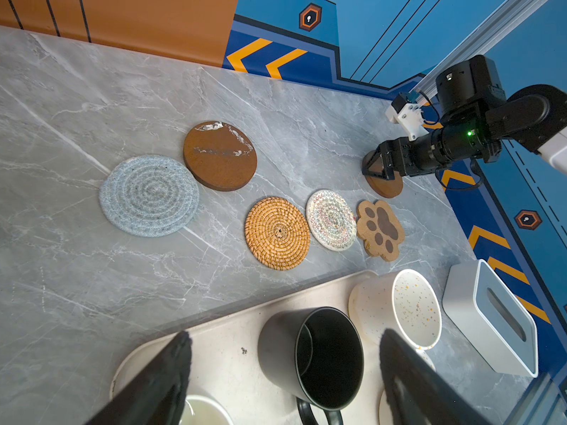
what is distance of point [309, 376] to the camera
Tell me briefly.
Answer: Somewhere near 29.2 cm.
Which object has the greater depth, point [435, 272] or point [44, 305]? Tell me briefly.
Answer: Point [435, 272] is more distant.
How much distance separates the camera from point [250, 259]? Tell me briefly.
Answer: Somewhere near 33.2 cm.
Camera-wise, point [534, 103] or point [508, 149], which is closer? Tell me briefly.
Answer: That would be point [534, 103].
